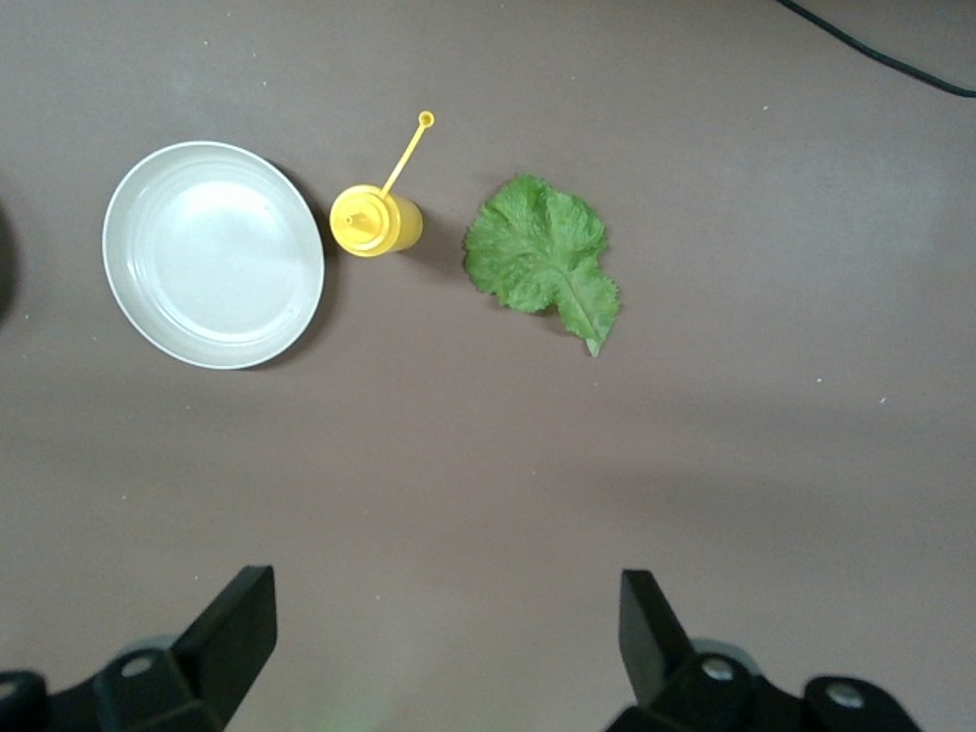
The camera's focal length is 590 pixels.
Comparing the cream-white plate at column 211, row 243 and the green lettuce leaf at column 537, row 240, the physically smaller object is the green lettuce leaf.
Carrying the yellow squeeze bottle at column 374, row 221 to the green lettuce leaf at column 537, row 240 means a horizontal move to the right in the frame.
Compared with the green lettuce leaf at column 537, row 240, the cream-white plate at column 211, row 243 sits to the left in the photo.
